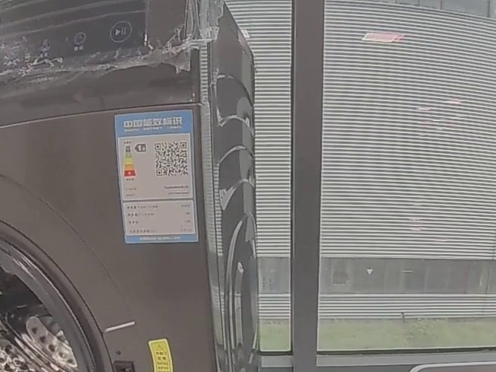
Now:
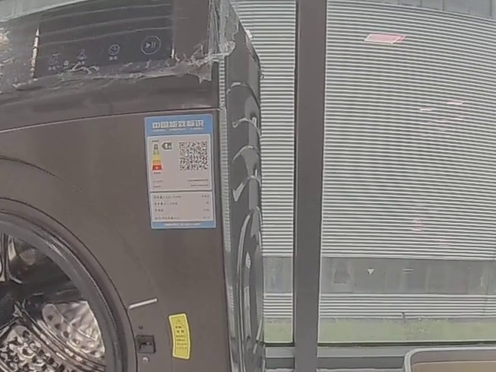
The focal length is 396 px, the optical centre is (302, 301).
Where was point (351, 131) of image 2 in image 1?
[351, 131]
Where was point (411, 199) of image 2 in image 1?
[411, 202]
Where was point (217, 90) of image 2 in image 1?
[198, 83]
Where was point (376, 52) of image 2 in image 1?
[375, 50]
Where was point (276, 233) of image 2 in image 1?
[273, 235]
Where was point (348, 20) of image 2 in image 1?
[346, 19]
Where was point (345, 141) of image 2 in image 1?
[344, 140]
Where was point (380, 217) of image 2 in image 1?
[380, 220]
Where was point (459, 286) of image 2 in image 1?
[461, 291]
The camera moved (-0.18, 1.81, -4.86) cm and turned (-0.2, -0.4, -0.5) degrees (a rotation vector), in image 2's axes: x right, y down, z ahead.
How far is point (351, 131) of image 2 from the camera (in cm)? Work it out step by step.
Same point in image 1: (351, 131)
Lens distortion: too large to triangulate
Estimated depth ≈ 107.9 cm
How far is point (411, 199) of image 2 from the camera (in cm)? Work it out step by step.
Same point in image 1: (411, 202)
Lens distortion: small
Without the rotation = (411, 202) rotated by (0.2, 0.4, 0.5) degrees = (415, 201)
Parallax in x = 415 − 411 = 4 px, too small to triangulate
Estimated depth ≈ 115.6 cm
